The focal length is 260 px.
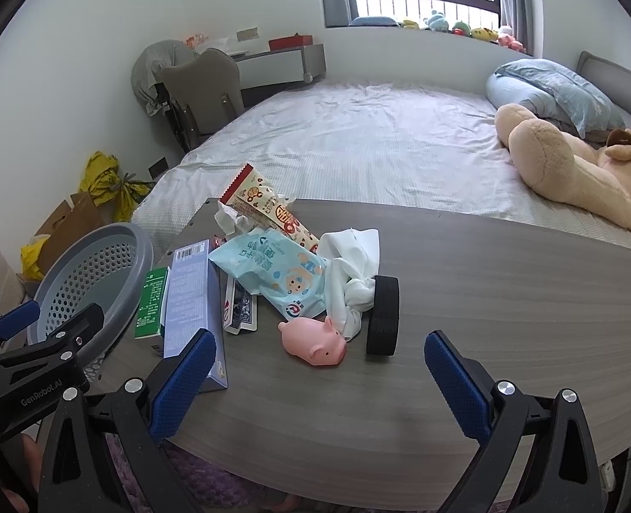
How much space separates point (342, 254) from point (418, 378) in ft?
0.394

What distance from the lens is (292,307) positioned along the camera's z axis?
20.2 cm

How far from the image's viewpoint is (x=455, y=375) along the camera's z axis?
0.079m

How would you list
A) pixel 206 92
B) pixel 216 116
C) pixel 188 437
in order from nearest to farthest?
pixel 188 437, pixel 206 92, pixel 216 116

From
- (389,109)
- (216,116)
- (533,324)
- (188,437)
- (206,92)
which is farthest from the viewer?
(216,116)

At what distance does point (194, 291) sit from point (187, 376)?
143 mm

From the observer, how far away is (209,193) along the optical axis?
1.824ft

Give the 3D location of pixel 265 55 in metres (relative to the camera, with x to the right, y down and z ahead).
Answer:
(-0.265, -1.045, 1.046)

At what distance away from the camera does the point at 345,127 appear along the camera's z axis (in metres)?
0.749

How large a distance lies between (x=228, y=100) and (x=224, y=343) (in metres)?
1.254

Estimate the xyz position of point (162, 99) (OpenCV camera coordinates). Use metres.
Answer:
(-0.885, -0.899, 1.104)

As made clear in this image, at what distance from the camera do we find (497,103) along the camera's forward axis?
0.903 m

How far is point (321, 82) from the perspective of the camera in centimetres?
132.7

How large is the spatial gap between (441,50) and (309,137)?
124.5cm

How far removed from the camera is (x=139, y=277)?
253 millimetres

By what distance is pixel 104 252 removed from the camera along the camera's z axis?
0.353 m

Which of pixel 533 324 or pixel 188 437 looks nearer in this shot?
pixel 188 437

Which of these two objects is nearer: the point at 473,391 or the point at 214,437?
the point at 473,391

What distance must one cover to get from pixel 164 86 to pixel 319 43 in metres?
0.988

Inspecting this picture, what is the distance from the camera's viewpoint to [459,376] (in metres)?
0.077

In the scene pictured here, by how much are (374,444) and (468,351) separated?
103mm

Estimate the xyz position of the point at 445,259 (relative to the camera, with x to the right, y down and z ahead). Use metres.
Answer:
(0.130, 0.003, 0.239)

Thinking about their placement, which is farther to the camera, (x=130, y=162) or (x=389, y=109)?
(x=130, y=162)
